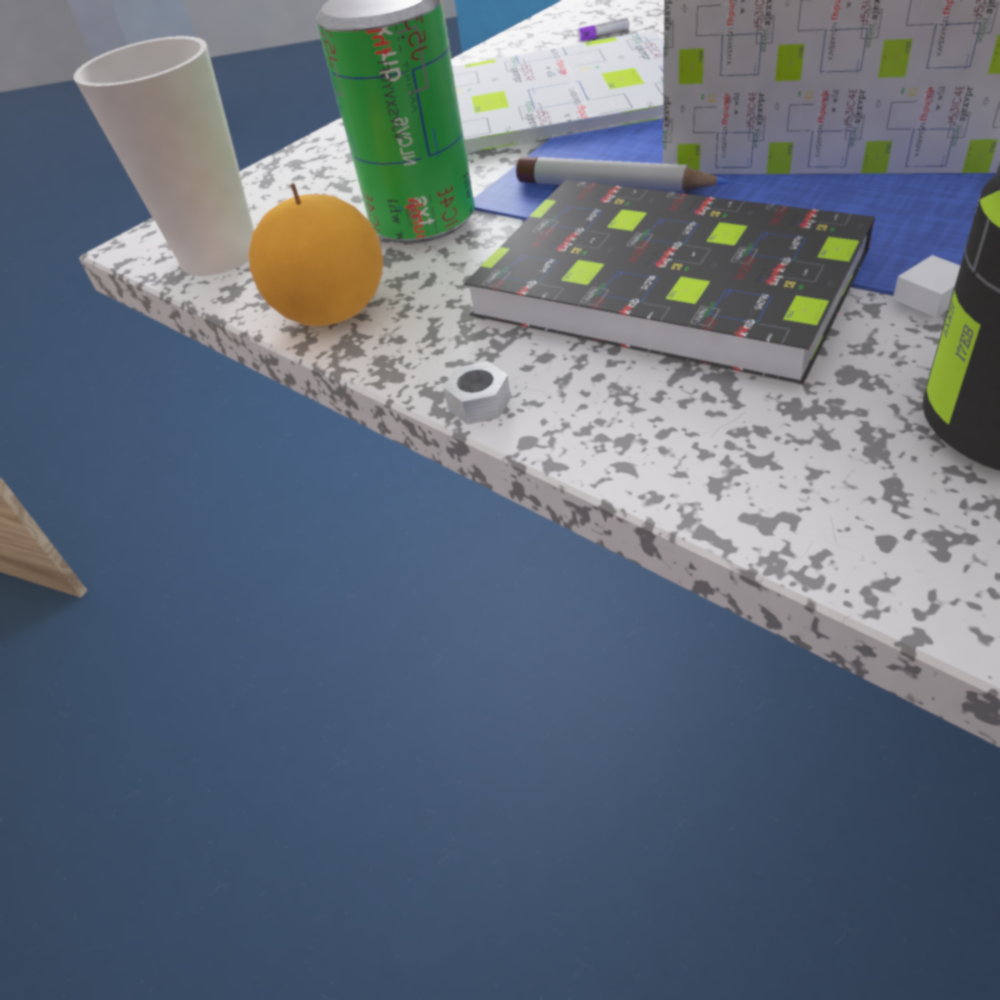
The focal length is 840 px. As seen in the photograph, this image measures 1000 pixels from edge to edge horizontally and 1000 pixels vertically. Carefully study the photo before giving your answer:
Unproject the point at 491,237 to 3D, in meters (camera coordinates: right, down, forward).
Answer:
(-0.005, -0.155, 0.498)

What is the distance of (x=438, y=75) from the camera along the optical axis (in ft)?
1.451

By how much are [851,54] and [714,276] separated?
162 millimetres

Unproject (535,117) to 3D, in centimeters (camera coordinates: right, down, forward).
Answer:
(2.5, -26.6, 58.5)

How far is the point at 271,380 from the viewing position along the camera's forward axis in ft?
5.197

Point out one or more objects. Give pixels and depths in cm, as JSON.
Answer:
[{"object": "nut", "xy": [478, 402], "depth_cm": 37.1}, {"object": "cup", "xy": [174, 147], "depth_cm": 45.1}]

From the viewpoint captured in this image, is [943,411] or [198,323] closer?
[943,411]

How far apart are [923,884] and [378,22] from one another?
2.887 ft

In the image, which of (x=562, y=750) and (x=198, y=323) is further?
(x=562, y=750)

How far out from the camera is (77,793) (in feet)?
3.358

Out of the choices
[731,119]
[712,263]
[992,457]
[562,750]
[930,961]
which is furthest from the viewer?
[562,750]

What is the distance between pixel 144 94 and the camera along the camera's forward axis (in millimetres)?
428

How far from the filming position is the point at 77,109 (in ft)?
9.412

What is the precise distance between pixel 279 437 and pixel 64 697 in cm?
53.8

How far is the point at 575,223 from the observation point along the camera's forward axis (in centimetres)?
45.1

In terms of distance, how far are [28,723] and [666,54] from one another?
3.603 feet

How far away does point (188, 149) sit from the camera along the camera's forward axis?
0.455 m

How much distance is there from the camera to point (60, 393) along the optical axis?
1.649 meters
